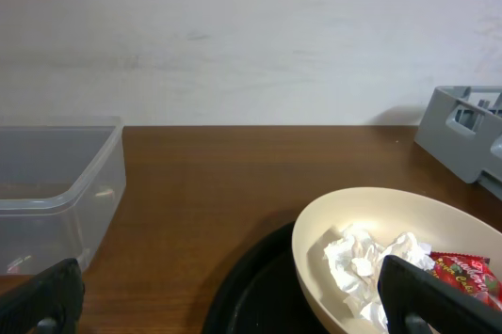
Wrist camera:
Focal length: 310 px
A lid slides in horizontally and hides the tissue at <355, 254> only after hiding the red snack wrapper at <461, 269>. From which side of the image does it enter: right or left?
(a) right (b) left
(a)
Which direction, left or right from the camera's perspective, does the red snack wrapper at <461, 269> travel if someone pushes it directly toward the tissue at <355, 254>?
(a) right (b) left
(b)
